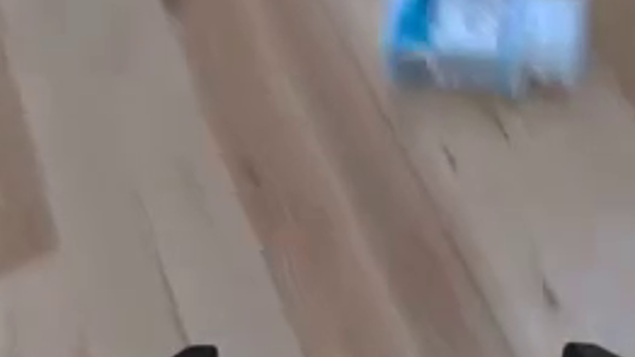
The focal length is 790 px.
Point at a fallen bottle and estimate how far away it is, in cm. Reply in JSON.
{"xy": [488, 23], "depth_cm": 33.1}
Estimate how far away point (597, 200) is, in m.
0.334
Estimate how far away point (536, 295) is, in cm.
32.4
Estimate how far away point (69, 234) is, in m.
0.376
